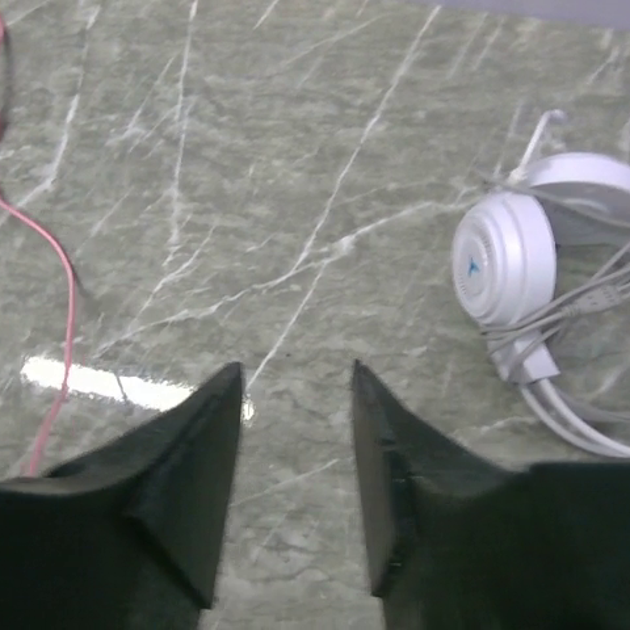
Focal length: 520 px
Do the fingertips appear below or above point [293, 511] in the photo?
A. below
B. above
B
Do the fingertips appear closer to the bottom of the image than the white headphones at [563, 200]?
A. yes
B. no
A
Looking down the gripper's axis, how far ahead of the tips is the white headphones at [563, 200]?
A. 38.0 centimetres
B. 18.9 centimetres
B
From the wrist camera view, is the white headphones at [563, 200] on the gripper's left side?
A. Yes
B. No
B
